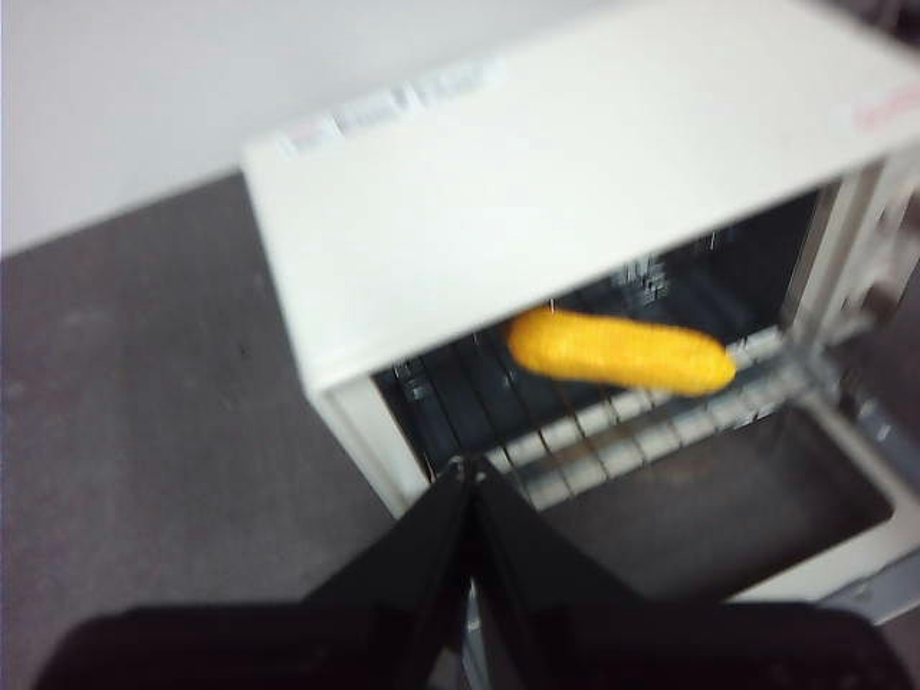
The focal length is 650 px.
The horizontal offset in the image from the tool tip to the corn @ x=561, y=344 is 4.9 cm to the right.
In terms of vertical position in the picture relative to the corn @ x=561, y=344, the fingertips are further down.
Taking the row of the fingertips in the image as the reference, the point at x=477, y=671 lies below it.
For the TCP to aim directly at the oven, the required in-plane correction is 11.2 cm to the right and 4.2 cm up.
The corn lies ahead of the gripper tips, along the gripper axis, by 23.3 cm.
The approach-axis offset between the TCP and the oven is 22.8 cm.
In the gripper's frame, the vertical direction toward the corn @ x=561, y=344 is down.
